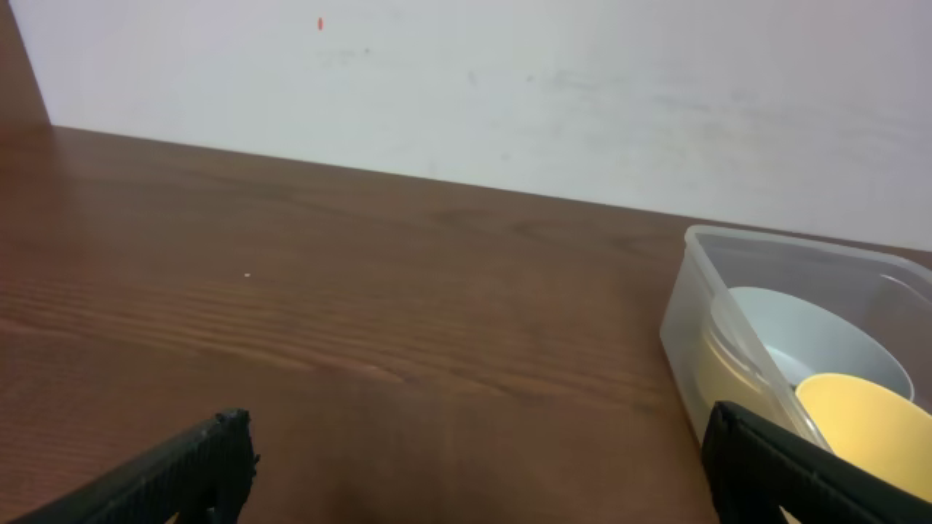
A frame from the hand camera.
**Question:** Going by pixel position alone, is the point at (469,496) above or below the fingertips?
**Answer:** below

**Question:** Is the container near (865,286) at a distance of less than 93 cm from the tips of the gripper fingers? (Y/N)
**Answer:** Y

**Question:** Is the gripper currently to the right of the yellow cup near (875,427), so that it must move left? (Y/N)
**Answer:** N

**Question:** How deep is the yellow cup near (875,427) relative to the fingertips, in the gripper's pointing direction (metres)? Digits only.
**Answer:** 0.107

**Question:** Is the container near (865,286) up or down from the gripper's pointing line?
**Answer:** down

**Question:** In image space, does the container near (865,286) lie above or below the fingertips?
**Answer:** above

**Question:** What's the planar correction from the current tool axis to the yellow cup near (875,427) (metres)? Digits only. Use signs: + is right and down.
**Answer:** [0.207, 0.107]

